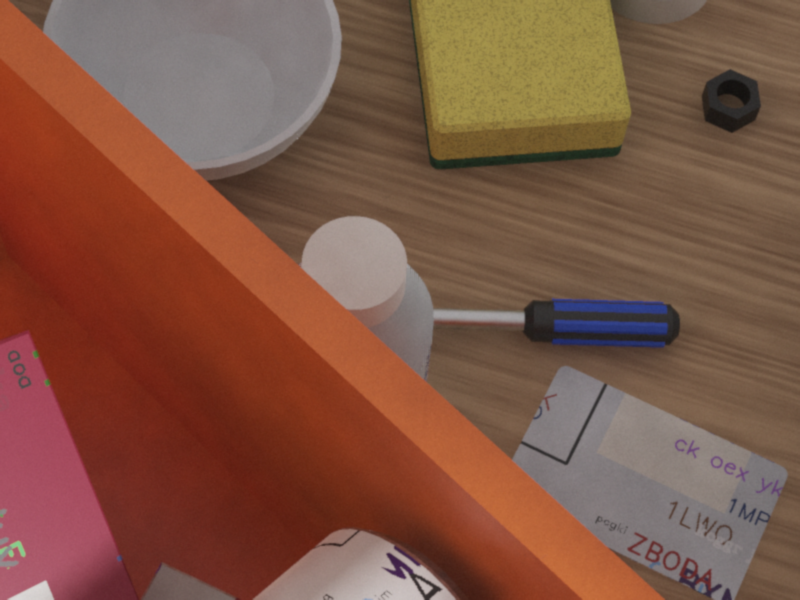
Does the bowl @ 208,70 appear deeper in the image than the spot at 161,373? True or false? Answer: true
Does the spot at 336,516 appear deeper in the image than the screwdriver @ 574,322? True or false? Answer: false
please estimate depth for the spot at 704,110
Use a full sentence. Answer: The distance between the lens and the spot at 704,110 is 25.9 inches.
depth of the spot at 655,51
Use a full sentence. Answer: Seen from the camera, the spot at 655,51 lies at a depth of 26.4 inches.
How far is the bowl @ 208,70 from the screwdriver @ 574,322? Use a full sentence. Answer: The distance of the bowl @ 208,70 from the screwdriver @ 574,322 is about 6.7 inches.
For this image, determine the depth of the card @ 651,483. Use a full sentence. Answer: Along the camera's viewing axis, the card @ 651,483 is 23.3 inches out.
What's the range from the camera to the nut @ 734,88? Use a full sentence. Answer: From where the picture was taken, the nut @ 734,88 is about 25.9 inches away.
